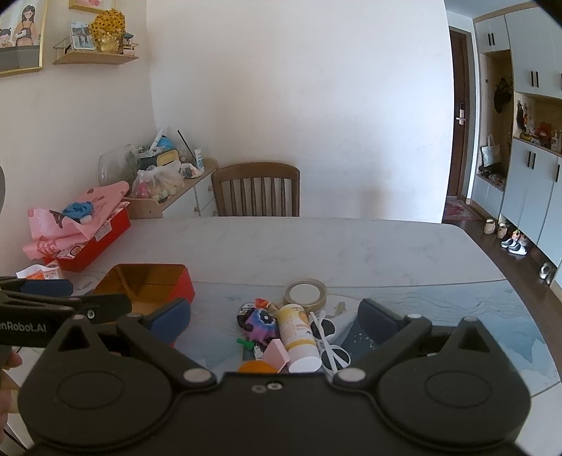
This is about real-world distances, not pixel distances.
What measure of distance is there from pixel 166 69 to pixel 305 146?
2.869 feet

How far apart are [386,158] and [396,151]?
0.209ft

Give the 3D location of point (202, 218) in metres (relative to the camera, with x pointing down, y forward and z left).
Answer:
(-0.065, 0.800, 0.230)

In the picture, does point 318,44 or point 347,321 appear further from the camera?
point 318,44

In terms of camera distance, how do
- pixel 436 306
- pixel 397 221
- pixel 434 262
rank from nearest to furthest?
pixel 436 306 → pixel 434 262 → pixel 397 221

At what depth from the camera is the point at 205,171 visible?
1235 millimetres

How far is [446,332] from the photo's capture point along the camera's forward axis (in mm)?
72

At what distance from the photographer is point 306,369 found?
295mm

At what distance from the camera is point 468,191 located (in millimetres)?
2451

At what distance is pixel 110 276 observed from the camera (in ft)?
1.500

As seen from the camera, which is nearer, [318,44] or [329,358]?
[329,358]

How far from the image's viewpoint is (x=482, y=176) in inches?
85.22

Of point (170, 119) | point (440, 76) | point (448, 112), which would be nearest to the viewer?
point (440, 76)

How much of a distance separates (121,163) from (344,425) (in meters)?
1.136

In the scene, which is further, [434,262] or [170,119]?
[170,119]

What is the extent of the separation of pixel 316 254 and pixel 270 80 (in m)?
0.961

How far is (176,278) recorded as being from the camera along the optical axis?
48.7cm

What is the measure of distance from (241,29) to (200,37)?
220 mm

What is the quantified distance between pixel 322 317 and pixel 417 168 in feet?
3.826

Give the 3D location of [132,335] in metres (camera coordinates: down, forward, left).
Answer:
(0.031, 0.070, 0.045)

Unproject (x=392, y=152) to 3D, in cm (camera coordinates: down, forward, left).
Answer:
(-44.4, 119.1, -60.1)

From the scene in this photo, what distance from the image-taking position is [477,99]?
191.1cm

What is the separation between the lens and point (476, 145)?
217.0 centimetres
